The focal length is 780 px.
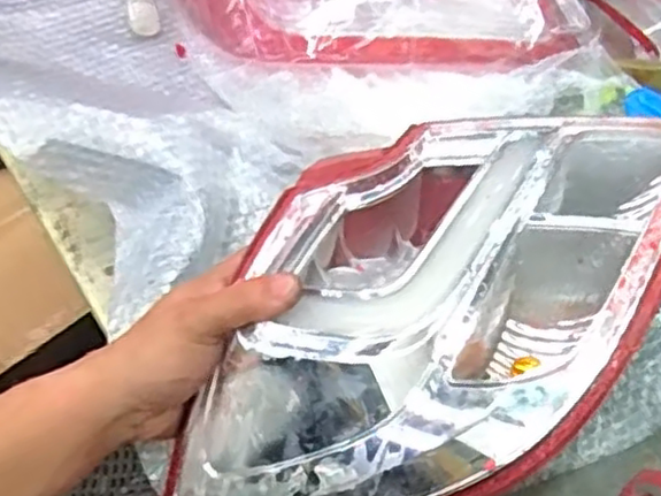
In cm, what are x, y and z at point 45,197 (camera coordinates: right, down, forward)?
(-21.8, -3.8, 64.4)

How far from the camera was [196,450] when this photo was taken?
45.5 cm

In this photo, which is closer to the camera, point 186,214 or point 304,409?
point 304,409

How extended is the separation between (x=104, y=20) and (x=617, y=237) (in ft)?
1.792

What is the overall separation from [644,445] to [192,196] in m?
0.345

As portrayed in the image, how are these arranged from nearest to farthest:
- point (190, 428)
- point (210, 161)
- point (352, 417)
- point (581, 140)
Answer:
point (352, 417) < point (190, 428) < point (581, 140) < point (210, 161)

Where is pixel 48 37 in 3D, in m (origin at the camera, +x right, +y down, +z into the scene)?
(-0.255, -0.192, 0.767)

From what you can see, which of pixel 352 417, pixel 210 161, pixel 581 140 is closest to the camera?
pixel 352 417

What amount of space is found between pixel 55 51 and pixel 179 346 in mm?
428

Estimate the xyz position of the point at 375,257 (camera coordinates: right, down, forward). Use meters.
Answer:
(0.029, 0.006, 0.510)

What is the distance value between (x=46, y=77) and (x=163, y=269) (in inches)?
7.67

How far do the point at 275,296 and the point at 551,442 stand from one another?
15.8 centimetres

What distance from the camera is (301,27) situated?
0.677 m

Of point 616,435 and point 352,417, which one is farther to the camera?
point 616,435

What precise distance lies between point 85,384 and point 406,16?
0.414 meters

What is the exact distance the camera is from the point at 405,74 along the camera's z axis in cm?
67.6

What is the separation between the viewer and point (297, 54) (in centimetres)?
67.7

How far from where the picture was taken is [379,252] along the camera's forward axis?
513 mm

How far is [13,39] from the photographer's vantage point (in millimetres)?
760

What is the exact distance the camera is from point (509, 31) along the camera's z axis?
679 mm

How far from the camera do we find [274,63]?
0.671m

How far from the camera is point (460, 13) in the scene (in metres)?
0.685
